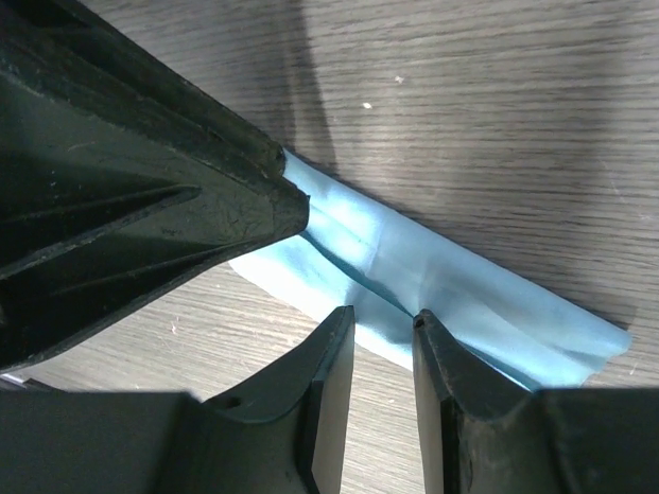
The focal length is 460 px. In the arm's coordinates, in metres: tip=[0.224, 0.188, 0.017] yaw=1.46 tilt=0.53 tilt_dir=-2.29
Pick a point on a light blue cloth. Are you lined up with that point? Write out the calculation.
Light blue cloth: pixel (365, 260)
Going straight down, the gripper lands at: (386, 307)
Error right in the image ≈ -0.008 m
Error up in the image ≈ 0.016 m
Image right, in the arm's axes = (cos(yaw), sin(yaw)) = (cos(1.46), sin(1.46)) = (0.111, 0.994)
Image up, in the arm's axes = (-sin(yaw), cos(yaw)) = (-0.994, 0.111)
Move = error right × image right + error up × image up = -0.008 × (0.111, 0.994) + 0.016 × (-0.994, 0.111) = (-0.017, -0.006) m
Target = tip + move = (0.224, 0.188) + (-0.017, -0.006) = (0.207, 0.182) m
Distance to move = √((-0.017)² + (-0.006)²) = 0.018 m
Lined up (within 0.02 m)? 0.018 < 0.02, so yes
